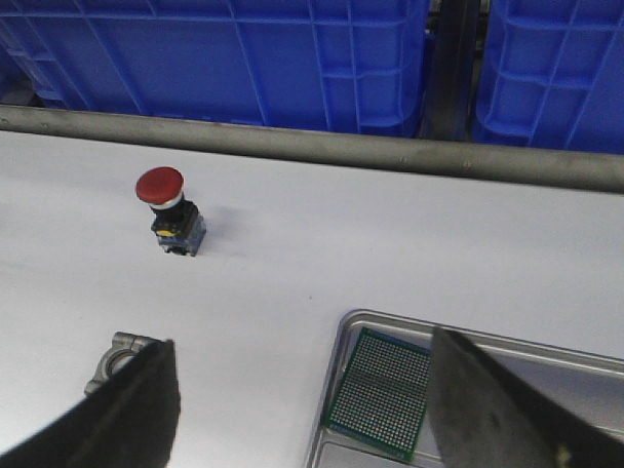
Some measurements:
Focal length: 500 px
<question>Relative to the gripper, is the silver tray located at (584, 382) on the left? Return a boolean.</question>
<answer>false</answer>
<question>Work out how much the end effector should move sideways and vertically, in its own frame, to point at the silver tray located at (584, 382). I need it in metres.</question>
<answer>right: 0.187m / down: 0.138m</answer>
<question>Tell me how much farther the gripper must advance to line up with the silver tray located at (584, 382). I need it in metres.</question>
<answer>0.184m</answer>
